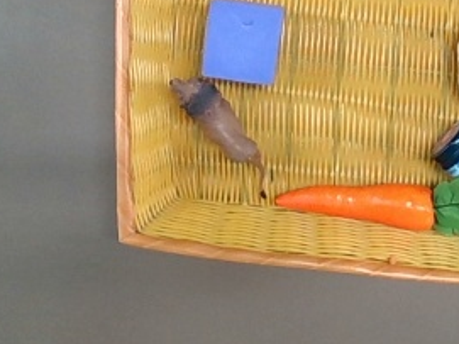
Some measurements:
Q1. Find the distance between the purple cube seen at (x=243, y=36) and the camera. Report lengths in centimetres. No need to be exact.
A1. I'd estimate 53 centimetres.

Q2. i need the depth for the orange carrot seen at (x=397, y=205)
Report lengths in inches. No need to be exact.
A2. It's about 23 inches away.

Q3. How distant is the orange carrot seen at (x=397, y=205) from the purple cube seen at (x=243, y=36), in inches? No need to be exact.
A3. Roughly 8 inches.

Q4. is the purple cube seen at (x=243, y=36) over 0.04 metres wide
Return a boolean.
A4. True

